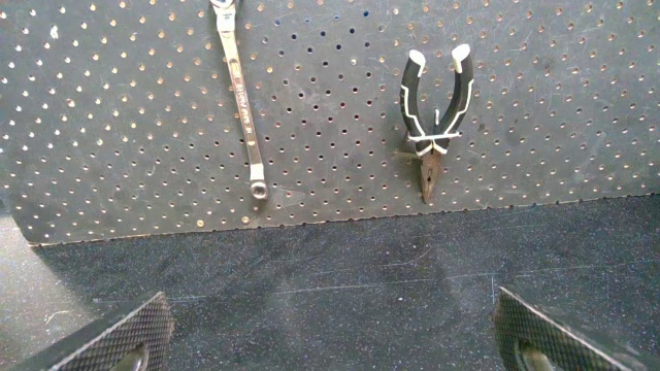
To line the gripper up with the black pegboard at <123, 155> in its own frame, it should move 22.2 centimeters to the left and 5.0 centimeters down.
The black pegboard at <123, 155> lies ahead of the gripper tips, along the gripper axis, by 23.7 centimeters.
